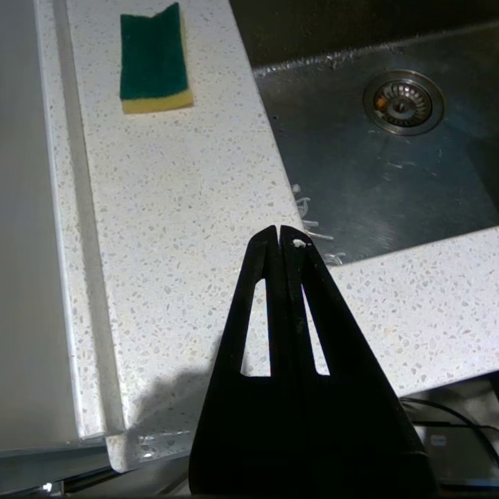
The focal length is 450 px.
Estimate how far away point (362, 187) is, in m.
0.621
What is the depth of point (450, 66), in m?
0.694
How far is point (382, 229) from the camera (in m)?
0.595
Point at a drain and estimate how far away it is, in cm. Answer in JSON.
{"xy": [400, 95], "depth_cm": 67.5}
